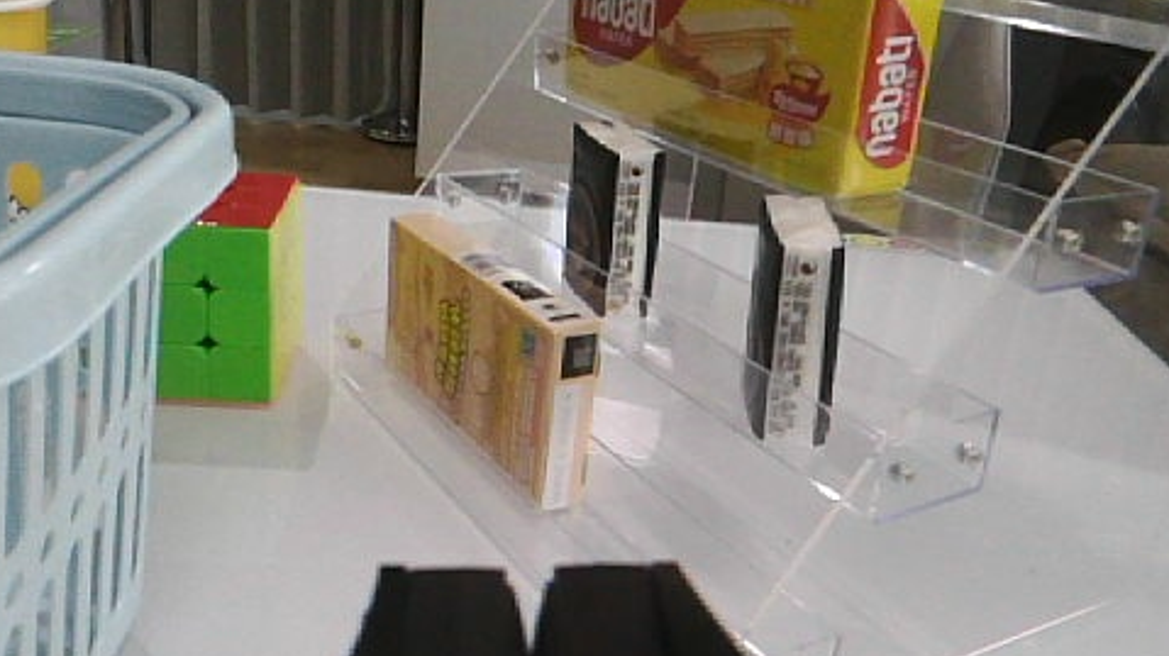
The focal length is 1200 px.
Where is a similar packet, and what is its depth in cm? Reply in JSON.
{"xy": [613, 213], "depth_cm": 49.6}
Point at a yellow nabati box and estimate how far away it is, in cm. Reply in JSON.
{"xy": [760, 18], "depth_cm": 47.4}
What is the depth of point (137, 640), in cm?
41.6
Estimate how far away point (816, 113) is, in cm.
45.7
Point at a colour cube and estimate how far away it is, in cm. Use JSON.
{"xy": [225, 286], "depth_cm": 55.1}
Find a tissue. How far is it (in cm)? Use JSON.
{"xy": [796, 323], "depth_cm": 40.1}
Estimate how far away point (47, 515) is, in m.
0.298
